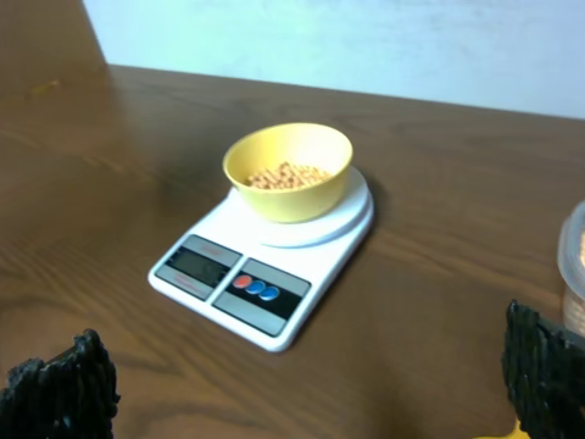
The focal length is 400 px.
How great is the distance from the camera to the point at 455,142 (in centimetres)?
51.6

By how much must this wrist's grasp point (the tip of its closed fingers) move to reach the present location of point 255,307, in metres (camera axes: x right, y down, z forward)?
(-0.030, 0.037, 0.225)

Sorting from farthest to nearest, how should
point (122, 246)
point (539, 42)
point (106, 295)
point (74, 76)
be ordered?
point (74, 76) → point (539, 42) → point (122, 246) → point (106, 295)

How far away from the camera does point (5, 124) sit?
75.2 centimetres

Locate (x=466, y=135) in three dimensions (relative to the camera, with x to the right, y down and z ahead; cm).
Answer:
(23.1, -11.1, 52.3)

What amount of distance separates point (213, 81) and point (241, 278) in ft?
1.911

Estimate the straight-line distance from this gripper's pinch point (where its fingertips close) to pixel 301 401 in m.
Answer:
0.201

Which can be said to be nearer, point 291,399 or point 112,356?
point 291,399

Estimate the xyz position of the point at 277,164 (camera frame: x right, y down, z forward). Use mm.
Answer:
(-16, -59, 424)

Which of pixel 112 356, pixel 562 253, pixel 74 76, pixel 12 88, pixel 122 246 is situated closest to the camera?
pixel 562 253

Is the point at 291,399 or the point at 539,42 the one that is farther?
the point at 539,42

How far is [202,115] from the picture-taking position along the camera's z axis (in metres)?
0.678

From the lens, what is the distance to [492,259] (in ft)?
1.159

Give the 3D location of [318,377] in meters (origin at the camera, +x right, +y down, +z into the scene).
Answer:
(0.019, 0.114, 0.286)

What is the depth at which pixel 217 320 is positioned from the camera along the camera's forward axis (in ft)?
1.049

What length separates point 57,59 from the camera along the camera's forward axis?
0.912m

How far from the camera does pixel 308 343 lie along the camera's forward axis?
309mm

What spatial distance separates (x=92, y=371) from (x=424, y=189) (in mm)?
412

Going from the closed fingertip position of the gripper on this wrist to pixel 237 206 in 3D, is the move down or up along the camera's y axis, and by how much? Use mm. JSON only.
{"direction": "up", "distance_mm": 47}

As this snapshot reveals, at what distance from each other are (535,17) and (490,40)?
0.056 meters

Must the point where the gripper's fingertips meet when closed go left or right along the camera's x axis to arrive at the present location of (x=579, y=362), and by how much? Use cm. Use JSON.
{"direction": "right", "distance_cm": 5.1}

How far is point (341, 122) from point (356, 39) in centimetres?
14.4

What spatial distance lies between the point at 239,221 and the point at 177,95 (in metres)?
0.476

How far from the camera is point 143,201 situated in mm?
490

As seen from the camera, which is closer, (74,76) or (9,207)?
(9,207)

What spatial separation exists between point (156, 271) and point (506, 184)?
379mm

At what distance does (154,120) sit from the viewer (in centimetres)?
68.2
